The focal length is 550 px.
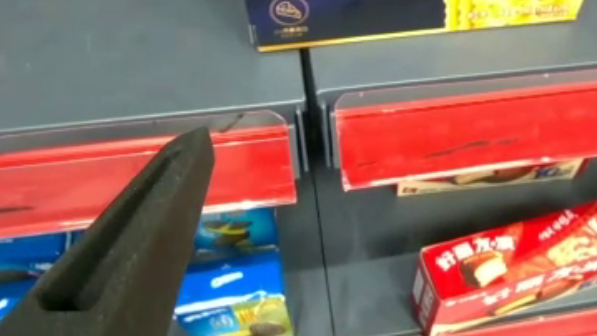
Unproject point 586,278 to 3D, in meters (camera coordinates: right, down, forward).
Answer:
(0.297, 0.115, 0.518)

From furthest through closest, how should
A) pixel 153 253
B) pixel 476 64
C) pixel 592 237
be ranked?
pixel 592 237, pixel 476 64, pixel 153 253

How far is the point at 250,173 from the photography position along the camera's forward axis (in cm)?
24.0

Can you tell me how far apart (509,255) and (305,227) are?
0.788 ft

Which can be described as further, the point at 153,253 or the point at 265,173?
the point at 265,173

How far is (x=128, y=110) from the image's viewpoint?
23.5 centimetres

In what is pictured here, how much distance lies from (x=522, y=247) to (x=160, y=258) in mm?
454

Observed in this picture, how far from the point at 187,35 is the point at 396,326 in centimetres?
40.7

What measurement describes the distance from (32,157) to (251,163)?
0.085 m

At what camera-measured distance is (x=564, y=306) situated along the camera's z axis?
0.547 meters

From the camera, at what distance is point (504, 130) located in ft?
0.758

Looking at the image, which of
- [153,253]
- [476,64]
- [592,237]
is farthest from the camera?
[592,237]

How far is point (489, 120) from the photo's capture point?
0.228 meters

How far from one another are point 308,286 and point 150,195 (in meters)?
0.509

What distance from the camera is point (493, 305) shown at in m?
0.502

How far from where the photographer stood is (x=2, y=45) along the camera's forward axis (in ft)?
0.858

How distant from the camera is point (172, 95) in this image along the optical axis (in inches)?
9.35

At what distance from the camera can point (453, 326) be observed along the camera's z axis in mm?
529

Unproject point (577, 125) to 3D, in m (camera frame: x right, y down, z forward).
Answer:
(0.128, -0.019, 0.231)

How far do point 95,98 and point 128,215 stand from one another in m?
0.157

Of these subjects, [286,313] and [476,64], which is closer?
[476,64]

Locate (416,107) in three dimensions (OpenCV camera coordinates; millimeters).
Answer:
(50, -26, 224)

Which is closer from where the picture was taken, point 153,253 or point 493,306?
point 153,253
